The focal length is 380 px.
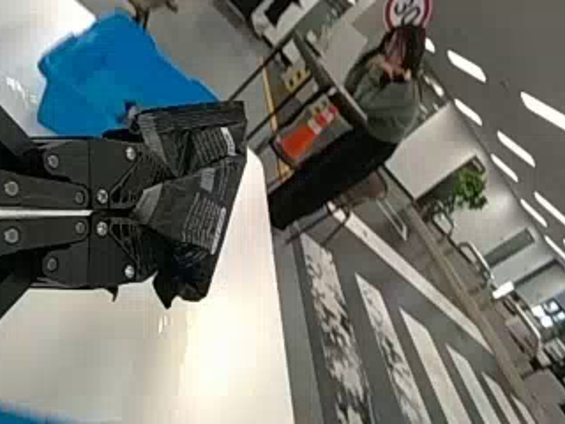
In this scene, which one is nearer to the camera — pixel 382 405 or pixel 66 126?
pixel 66 126

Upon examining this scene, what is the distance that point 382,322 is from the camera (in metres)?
3.185

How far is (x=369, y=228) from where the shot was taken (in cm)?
479.6

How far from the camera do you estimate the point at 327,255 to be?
3.210 metres

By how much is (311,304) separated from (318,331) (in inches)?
7.63

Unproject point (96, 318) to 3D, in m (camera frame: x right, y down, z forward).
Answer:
(-0.165, 0.095, 0.344)

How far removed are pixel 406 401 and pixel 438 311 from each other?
8.872ft

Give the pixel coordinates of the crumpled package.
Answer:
[200,200]

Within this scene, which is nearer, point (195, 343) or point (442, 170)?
point (195, 343)

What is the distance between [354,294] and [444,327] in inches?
87.11

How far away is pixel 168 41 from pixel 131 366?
12.760ft

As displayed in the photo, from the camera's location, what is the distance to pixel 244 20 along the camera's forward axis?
6.171 metres

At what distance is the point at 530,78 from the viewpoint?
4.271m

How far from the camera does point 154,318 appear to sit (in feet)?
1.293

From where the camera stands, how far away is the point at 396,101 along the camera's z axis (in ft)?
6.196

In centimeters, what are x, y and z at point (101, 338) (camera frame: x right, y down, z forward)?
(-15.6, 10.9, 33.6)

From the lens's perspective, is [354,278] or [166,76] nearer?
[166,76]

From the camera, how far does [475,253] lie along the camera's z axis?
6.803 meters
